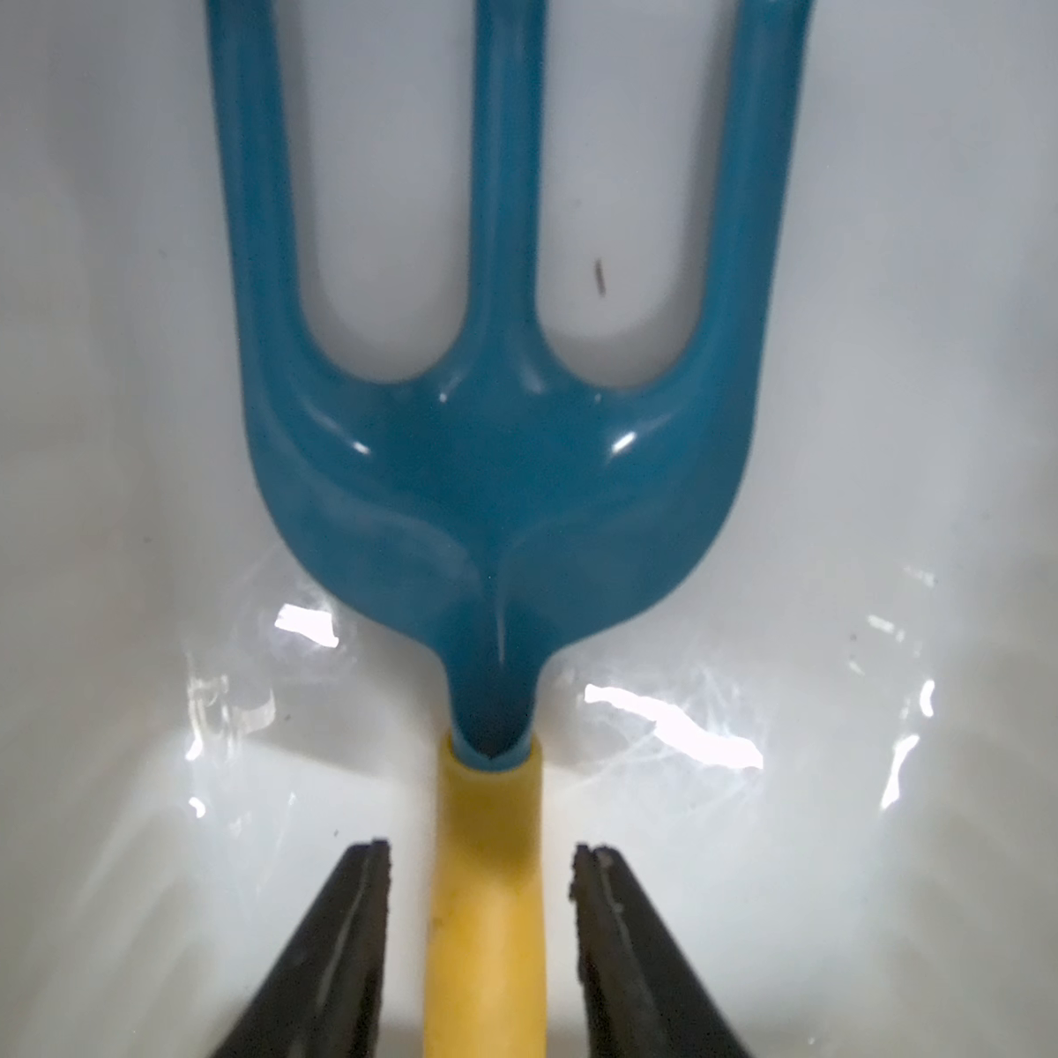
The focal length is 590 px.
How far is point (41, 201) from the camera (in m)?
0.08
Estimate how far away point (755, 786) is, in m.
0.12
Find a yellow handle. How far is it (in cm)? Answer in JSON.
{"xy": [484, 979], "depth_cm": 10.1}
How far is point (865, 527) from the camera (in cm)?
9.7
